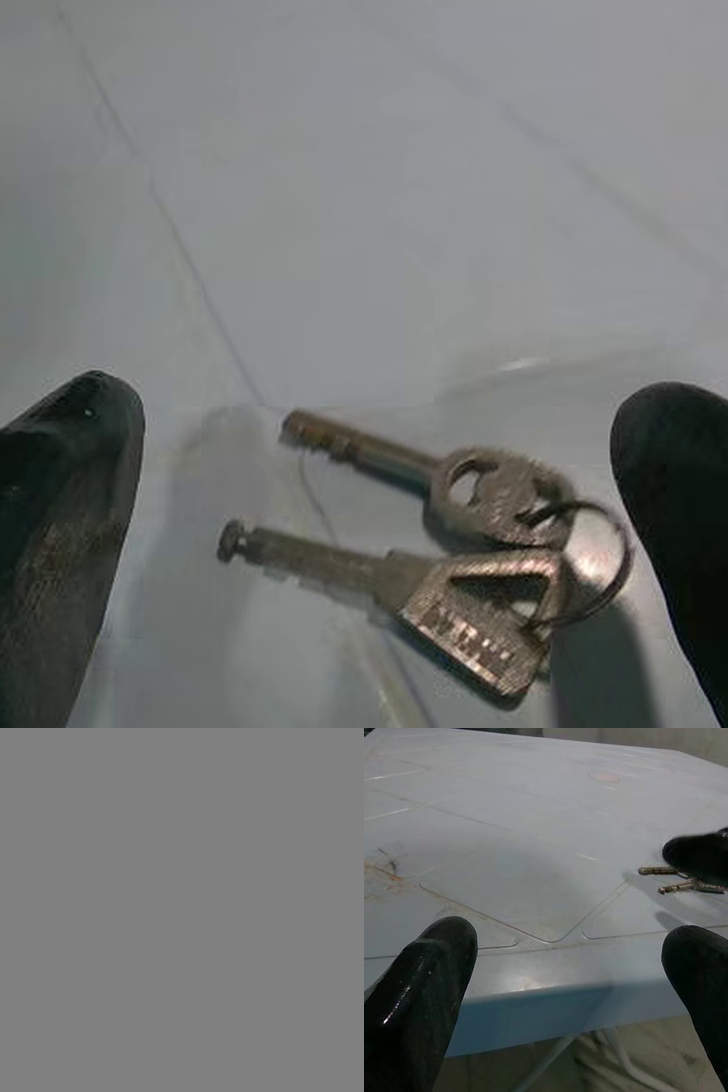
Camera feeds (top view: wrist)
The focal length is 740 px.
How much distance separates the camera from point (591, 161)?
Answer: approximately 20.8 cm
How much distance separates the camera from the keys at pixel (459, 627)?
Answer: approximately 11.1 cm
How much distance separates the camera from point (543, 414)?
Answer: approximately 14.1 cm
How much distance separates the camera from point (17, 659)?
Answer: approximately 6.2 cm
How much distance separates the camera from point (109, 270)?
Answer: approximately 18.0 cm
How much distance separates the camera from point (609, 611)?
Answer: approximately 11.3 cm
